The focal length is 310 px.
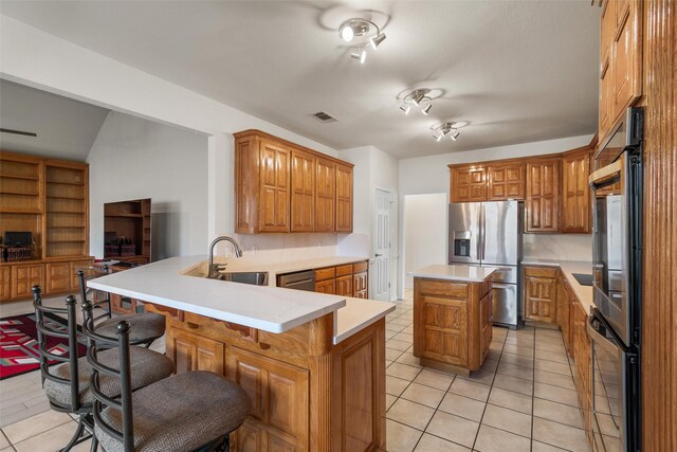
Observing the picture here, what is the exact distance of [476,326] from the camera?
9.17 feet

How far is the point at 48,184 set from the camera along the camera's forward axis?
20.4 ft

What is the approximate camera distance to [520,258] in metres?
4.44

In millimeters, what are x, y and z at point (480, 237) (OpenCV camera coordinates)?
(2074, 170, 4570)

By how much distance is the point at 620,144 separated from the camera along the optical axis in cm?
111

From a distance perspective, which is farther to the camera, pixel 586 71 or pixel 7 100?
pixel 7 100

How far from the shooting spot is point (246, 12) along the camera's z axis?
2041 mm

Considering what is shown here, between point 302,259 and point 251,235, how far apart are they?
102 centimetres

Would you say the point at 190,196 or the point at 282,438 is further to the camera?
the point at 190,196

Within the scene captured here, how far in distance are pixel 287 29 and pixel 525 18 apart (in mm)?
1610

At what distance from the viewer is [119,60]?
263 centimetres

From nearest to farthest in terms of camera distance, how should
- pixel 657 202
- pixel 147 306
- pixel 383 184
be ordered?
pixel 657 202 → pixel 147 306 → pixel 383 184

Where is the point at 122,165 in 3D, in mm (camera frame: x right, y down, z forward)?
(-4019, -1120, 5824)

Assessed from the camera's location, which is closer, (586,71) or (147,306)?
(147,306)

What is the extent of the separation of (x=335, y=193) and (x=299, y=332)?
370cm

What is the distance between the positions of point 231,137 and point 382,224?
299 centimetres

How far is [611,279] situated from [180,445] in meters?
1.67

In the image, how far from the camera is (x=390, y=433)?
2088 millimetres

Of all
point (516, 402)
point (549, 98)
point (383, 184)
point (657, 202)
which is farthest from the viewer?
point (383, 184)

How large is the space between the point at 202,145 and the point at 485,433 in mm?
4526

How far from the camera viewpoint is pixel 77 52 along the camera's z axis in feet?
7.95

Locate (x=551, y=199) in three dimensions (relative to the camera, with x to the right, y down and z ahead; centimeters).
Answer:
(304, -38, 447)

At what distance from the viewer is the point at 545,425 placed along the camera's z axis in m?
2.19
